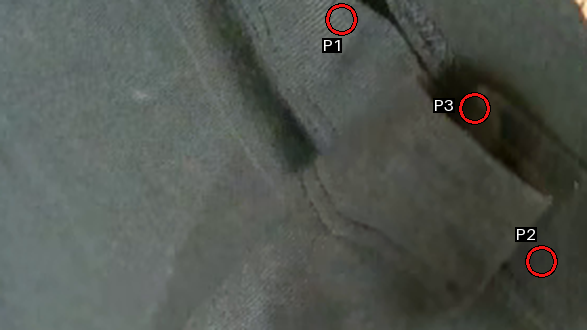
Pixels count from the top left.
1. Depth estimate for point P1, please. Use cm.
approx. 11.7 cm
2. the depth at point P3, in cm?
approx. 11.2 cm
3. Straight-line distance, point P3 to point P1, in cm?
approx. 2.7 cm
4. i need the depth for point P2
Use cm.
approx. 11.6 cm
